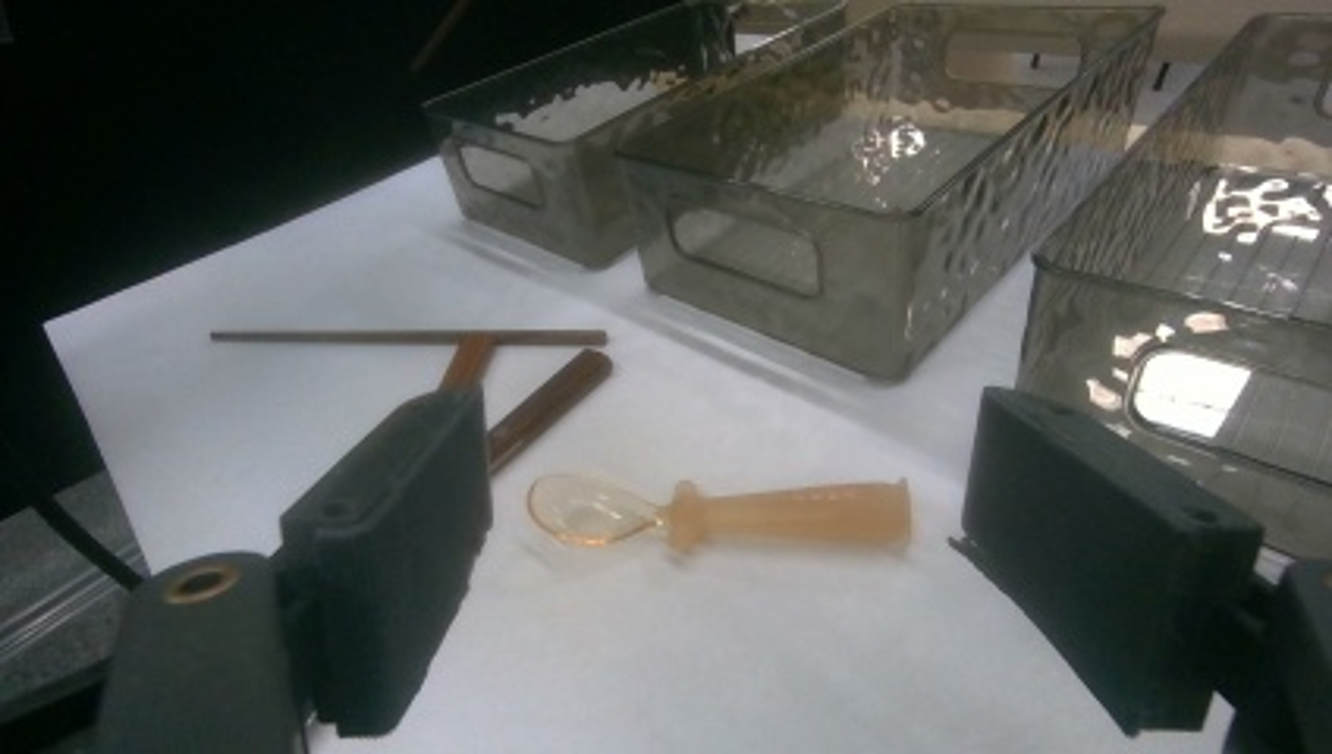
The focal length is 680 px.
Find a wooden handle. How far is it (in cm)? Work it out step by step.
Pixel: (859, 513)
Edge pixels: (667, 515), (909, 515)
Apparent size = 909 - 667 = 242 px
True size: about 8.0 cm
Depth = focal length * true size / apparent size = 680 * 8.0 / 242 = 22.5 cm
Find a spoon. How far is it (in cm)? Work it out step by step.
Pixel: (589, 510)
Edge pixels: (529, 511), (909, 519)
Apparent size = sqrt((909 - 529)^2 + (519 - 511)^2) = 380 px
True size: about 13.6 cm
Depth = focal length * true size / apparent size = 680 * 13.6 / 380 = 24.3 cm
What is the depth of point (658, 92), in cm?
55.9
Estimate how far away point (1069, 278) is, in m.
0.192
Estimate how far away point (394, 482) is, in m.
0.071
